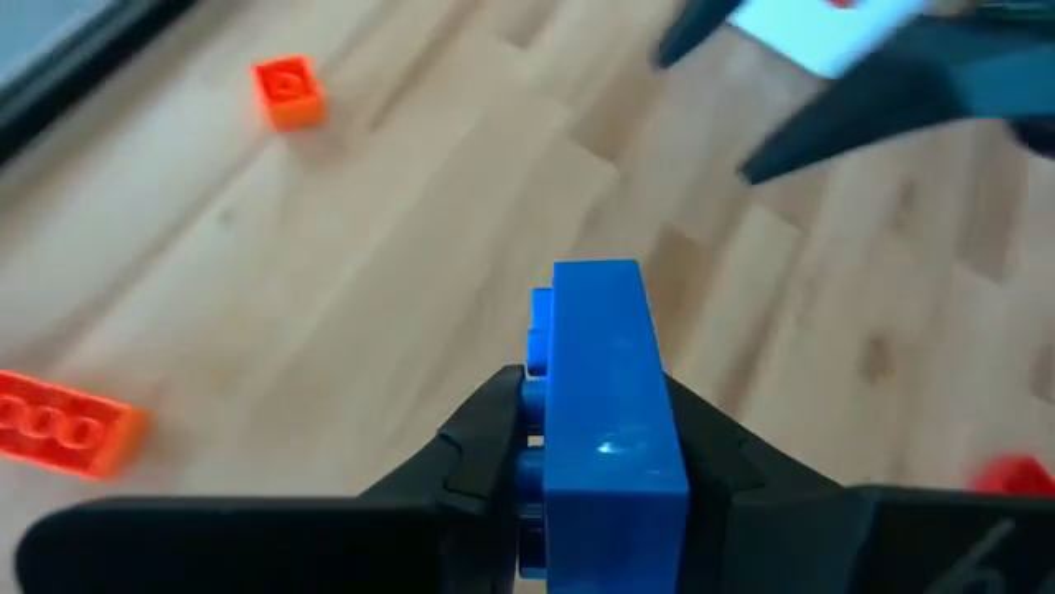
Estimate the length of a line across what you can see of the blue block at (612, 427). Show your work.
True size: about 1.8 cm
Opposite edges: (544, 427), (673, 427)
Apparent size = 673 - 544 = 129 px
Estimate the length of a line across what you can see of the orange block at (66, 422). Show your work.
True size: about 3.3 cm
Opposite edges: (53, 469), (75, 392)
Apparent size = sqrt((75 - 53)^2 + (469 - 392)^2) = 80 px
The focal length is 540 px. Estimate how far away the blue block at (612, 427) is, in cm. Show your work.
Depth = focal length * true size / apparent size = 540 * 1.8 / 129 = 7.5 cm
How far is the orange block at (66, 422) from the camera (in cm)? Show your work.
Depth = focal length * true size / apparent size = 540 * 3.3 / 80 = 22.3 cm
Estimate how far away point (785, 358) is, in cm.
31.1
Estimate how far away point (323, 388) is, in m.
0.27
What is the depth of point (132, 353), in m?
0.26
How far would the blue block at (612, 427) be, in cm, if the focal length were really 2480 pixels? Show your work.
Depth = focal length * true size / apparent size = 2480 * 1.8 / 129 = 34.6 cm
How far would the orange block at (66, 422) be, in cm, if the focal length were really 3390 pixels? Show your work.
Depth = focal length * true size / apparent size = 3390 * 3.3 / 80 = 139.8 cm
